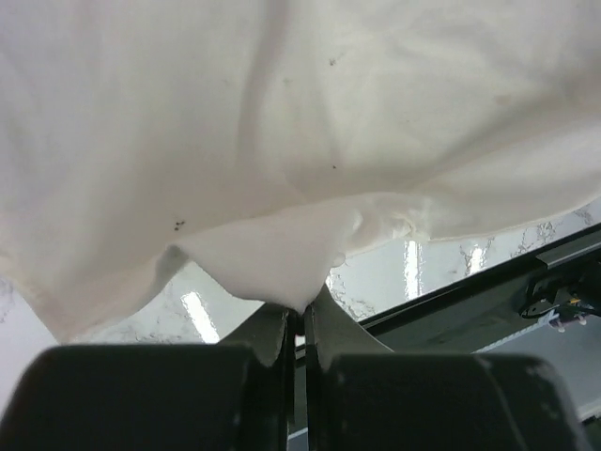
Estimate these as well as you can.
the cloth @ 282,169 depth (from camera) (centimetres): 27.4
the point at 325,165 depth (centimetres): 28.3
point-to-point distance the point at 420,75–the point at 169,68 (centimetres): 17.6
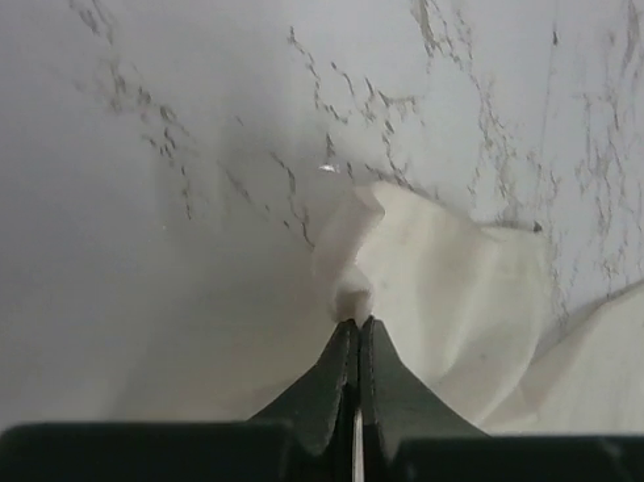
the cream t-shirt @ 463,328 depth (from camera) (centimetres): 20.8
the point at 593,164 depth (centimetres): 25.5
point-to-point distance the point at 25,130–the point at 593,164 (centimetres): 24.7
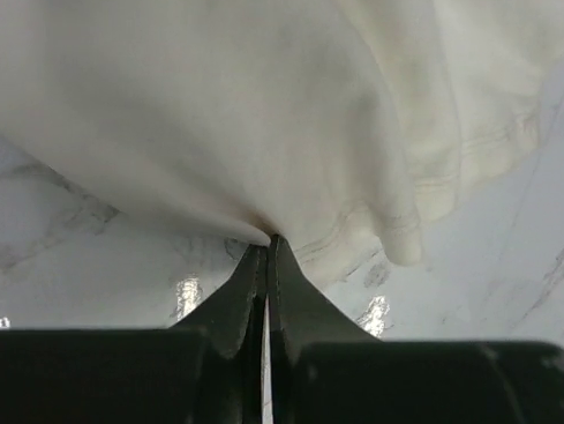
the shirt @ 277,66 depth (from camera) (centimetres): 12.2
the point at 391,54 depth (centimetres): 13.5
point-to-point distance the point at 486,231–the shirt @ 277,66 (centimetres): 13.9
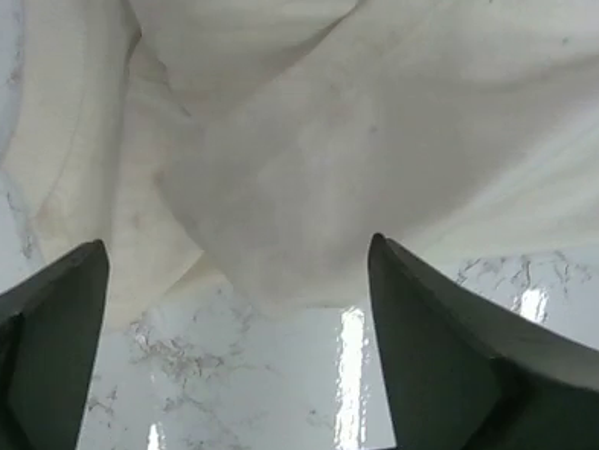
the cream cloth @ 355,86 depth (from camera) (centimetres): 22.4
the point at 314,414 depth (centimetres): 30.3
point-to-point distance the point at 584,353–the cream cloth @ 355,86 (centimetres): 15.6
